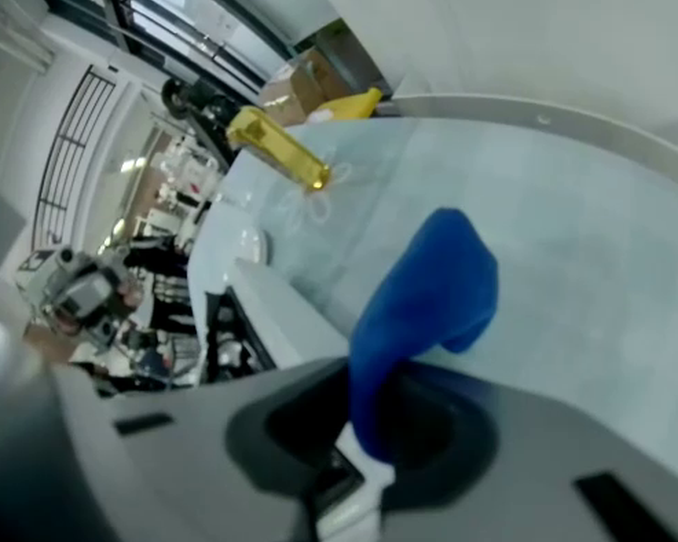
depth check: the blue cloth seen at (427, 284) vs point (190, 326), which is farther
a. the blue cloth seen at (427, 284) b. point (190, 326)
b. point (190, 326)
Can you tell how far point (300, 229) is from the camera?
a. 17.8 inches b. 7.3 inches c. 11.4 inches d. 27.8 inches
c. 11.4 inches
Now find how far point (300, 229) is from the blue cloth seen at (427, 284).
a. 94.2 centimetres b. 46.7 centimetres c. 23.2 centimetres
c. 23.2 centimetres
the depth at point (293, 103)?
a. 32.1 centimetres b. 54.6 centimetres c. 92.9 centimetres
c. 92.9 centimetres
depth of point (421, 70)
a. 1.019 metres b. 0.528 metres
b. 0.528 metres
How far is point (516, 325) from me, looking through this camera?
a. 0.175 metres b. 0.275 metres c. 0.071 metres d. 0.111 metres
d. 0.111 metres
